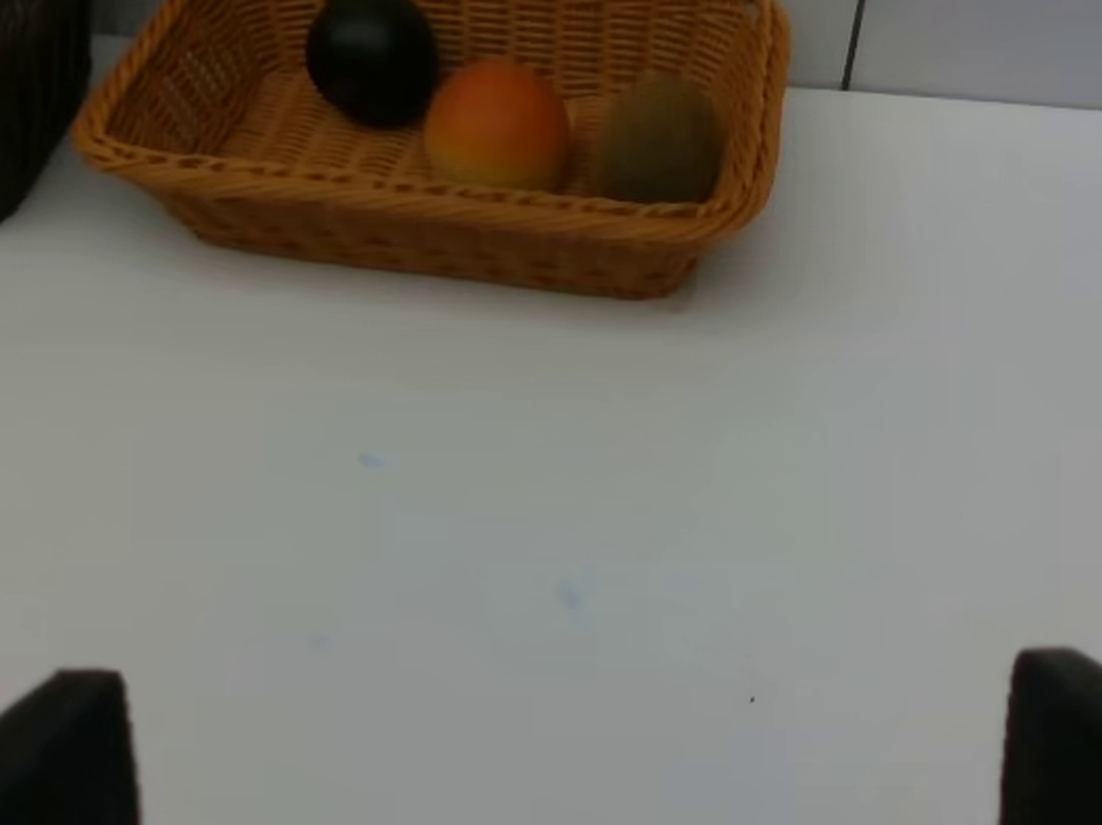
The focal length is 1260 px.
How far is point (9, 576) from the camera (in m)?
0.455
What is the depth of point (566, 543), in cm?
46.3
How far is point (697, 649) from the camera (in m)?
0.432
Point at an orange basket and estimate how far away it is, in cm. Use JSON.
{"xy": [208, 115], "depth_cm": 61.9}
